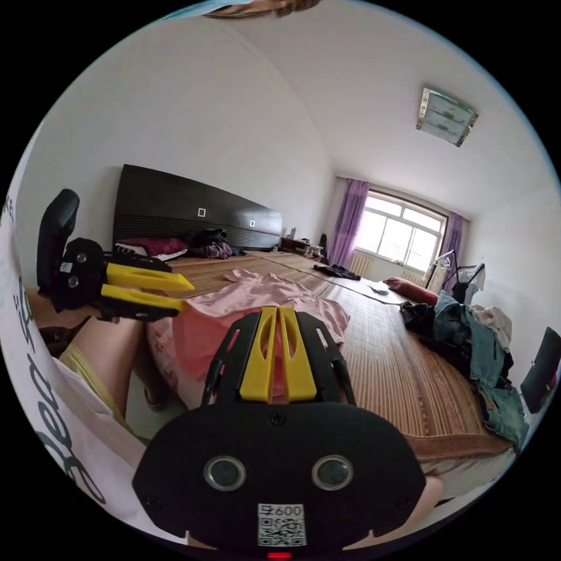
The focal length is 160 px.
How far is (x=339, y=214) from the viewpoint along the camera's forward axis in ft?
19.327

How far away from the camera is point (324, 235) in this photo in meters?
6.304

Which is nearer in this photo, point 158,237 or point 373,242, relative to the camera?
point 158,237

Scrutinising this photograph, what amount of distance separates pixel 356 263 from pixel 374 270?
758mm

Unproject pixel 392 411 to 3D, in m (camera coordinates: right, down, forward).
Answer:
(0.364, 0.399, 0.367)

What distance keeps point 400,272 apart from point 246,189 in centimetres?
588.7

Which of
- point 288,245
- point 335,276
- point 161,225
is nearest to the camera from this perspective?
point 161,225

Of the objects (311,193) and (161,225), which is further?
(311,193)

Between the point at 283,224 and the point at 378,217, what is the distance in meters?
4.270

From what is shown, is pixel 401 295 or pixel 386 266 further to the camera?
pixel 386 266

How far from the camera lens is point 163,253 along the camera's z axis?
112.1cm

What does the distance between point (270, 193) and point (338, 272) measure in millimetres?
2159

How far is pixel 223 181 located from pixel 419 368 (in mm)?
2928

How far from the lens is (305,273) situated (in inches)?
73.31

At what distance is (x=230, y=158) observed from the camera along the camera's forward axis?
1989mm

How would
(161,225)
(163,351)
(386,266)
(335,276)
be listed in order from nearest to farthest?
(163,351) < (161,225) < (335,276) < (386,266)

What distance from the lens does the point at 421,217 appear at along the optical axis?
467.9 cm

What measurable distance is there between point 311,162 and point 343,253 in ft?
11.477

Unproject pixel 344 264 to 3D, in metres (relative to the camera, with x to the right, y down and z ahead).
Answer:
(2.442, -0.875, 5.983)

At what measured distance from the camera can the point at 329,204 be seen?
598.6 centimetres

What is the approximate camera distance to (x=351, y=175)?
519.2 cm

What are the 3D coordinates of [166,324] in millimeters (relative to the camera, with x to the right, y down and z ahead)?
(-430, 138, 526)

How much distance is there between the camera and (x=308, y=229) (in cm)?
513.2
